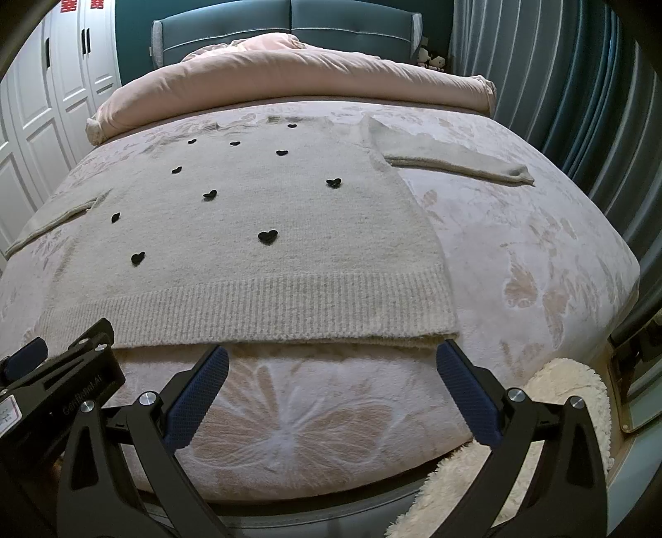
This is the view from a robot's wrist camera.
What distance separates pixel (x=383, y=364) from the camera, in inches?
The camera is 7.0in from pixel (x=383, y=364).
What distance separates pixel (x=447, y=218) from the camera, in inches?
The camera is 11.7in from pixel (x=447, y=218).
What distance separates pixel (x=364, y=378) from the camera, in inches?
The camera is 6.7in from pixel (x=364, y=378).
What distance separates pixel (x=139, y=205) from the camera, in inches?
The camera is 11.1in from pixel (x=139, y=205).
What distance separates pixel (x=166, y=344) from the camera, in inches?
The camera is 6.4in from pixel (x=166, y=344).
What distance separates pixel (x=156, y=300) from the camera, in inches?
The camera is 7.4in from pixel (x=156, y=300).
